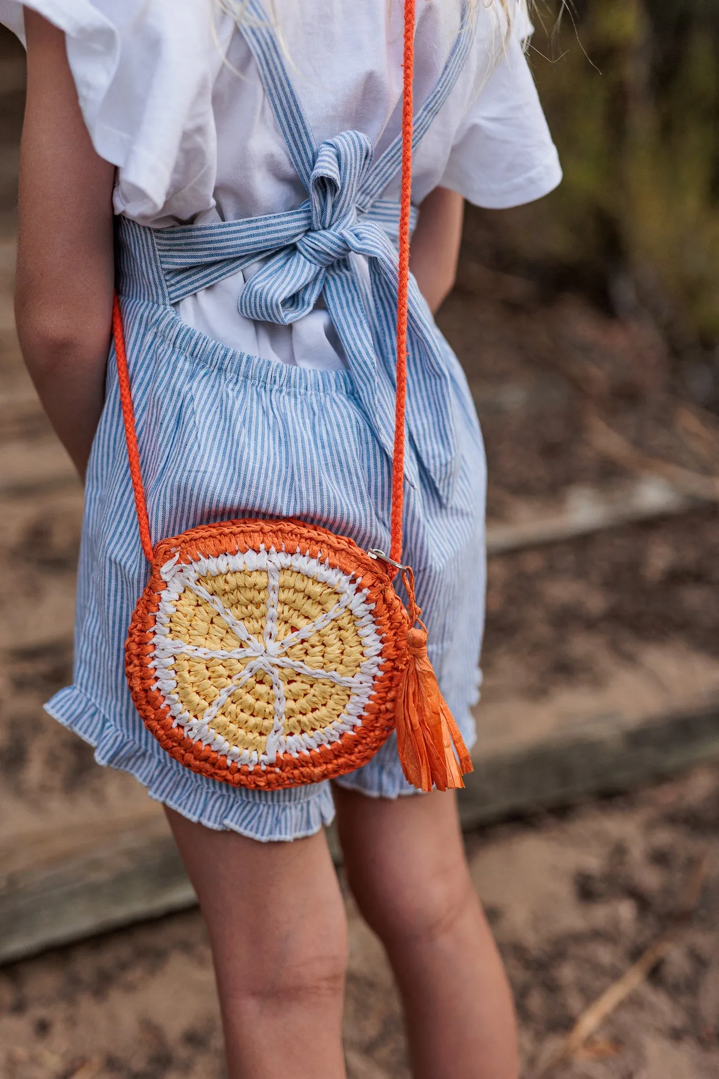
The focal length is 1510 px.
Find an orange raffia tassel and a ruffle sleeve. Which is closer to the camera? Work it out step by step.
Orange raffia tassel: pixel (425, 716), depth ≈ 86.0 cm
Ruffle sleeve: pixel (504, 138), depth ≈ 97.1 cm
Compare the depths: 86.0 < 97.1
Closer: orange raffia tassel
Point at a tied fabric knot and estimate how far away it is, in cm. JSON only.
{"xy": [319, 241], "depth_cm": 86.6}
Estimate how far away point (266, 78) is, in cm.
82.0
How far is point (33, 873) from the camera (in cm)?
125.0
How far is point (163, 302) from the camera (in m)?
0.86
